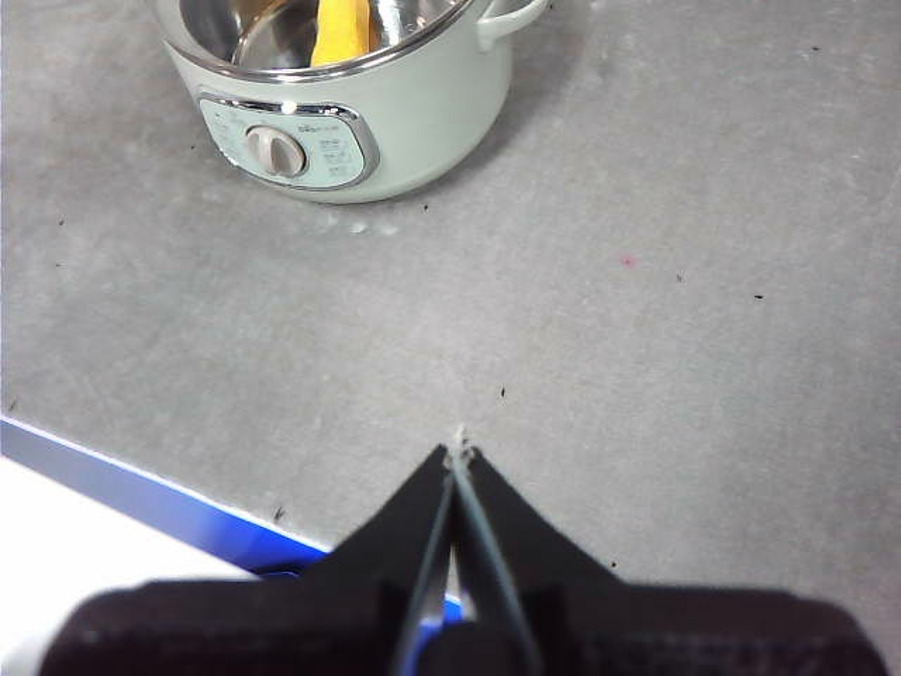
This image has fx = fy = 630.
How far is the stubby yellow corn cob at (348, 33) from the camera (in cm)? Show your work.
Physical size ≈ 3.8 cm
Edge pixels: (318, 33), (369, 33)
Size in the image = 369 - 318 = 51 px
Depth = focal length · physical size / size in the image = 630 · 3.8 / 51 = 46.9 cm
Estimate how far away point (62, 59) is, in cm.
60.0
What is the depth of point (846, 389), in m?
0.399
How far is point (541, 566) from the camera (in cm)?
8.3
